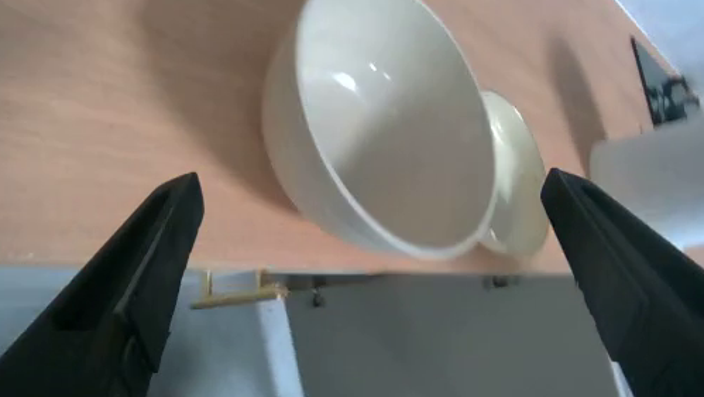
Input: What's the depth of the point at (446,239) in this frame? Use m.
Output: 0.228 m, roughly.
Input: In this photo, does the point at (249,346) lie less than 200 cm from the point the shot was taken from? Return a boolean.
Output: True
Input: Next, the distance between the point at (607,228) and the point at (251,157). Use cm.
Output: Just about 16.9 cm.
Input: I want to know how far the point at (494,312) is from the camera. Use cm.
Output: It's about 65.0 cm away.
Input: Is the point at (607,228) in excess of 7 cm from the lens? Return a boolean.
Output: True
